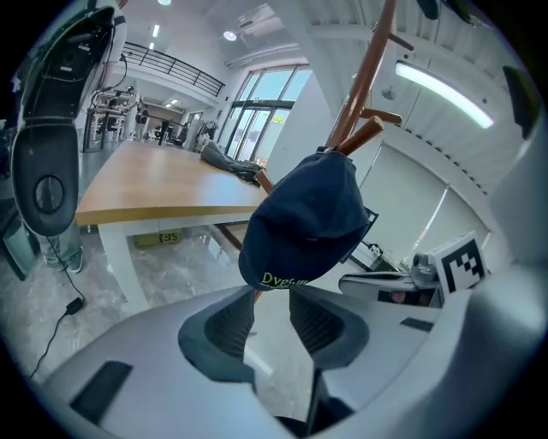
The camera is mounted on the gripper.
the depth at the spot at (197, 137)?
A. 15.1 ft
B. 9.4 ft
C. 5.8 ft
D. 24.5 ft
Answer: A
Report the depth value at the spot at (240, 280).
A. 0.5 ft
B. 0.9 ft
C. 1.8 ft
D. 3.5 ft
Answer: D
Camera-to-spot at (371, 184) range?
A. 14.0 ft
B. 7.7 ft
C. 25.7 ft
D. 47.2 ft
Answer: B
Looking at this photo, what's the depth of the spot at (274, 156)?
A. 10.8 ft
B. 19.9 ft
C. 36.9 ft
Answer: A
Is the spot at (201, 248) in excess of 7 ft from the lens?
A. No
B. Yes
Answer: A
